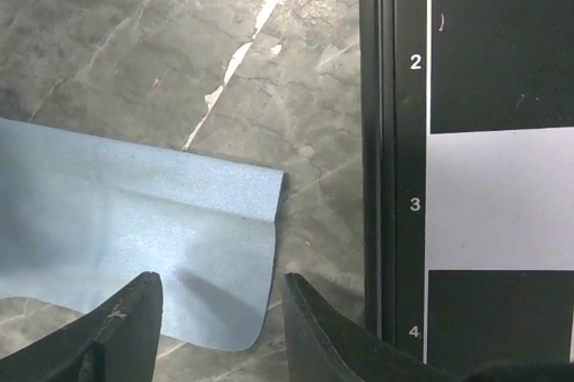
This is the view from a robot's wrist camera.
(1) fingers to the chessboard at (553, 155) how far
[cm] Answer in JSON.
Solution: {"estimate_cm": 9.4}
